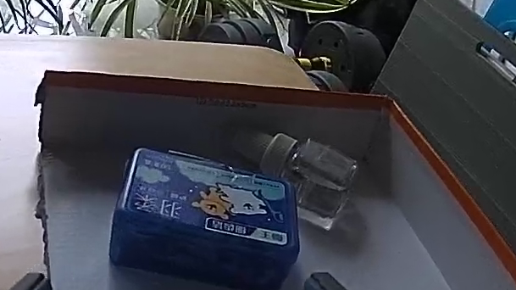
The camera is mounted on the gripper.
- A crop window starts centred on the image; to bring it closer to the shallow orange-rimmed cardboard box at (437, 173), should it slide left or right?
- Right.
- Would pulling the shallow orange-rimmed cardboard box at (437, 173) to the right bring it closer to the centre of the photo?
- No.
